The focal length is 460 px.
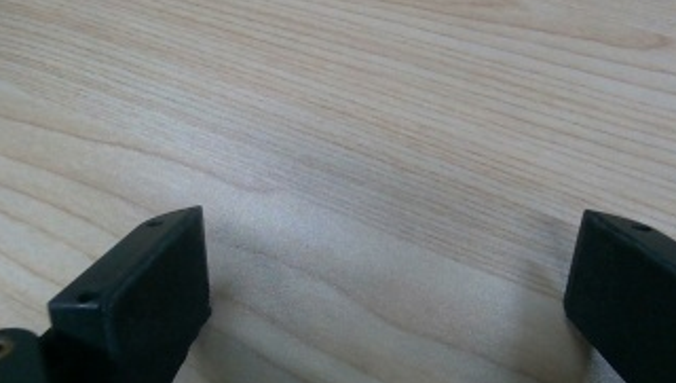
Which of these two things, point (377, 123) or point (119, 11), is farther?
point (119, 11)

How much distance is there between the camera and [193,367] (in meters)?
0.094

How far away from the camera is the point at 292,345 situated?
0.314 feet

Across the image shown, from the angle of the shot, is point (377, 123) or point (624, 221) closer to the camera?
point (624, 221)

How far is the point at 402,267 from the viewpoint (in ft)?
0.343

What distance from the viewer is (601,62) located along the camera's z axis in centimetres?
13.6

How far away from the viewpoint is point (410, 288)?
10.2 centimetres

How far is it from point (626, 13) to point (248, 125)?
0.124m

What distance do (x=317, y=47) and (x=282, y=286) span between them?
0.247ft

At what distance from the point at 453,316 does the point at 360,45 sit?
0.277 ft

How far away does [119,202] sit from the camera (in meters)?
0.114

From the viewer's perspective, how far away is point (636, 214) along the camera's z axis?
4.36 inches

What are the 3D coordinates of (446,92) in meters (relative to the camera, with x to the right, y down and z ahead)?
(0.031, -0.028, 0.131)

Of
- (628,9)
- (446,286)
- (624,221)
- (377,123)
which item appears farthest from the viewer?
(628,9)

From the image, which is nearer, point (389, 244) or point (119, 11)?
point (389, 244)

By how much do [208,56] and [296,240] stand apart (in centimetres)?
6.7

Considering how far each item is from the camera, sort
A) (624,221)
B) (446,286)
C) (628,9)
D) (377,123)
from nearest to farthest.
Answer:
(624,221) → (446,286) → (377,123) → (628,9)

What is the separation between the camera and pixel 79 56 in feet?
0.458

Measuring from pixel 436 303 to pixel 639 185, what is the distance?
0.204ft

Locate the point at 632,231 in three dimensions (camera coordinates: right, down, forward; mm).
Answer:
(49, 7, 75)

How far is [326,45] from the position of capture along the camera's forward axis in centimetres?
14.1

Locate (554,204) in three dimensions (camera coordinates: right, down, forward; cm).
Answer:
(5.3, 0.3, 11.2)

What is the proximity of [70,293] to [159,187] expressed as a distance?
0.188ft
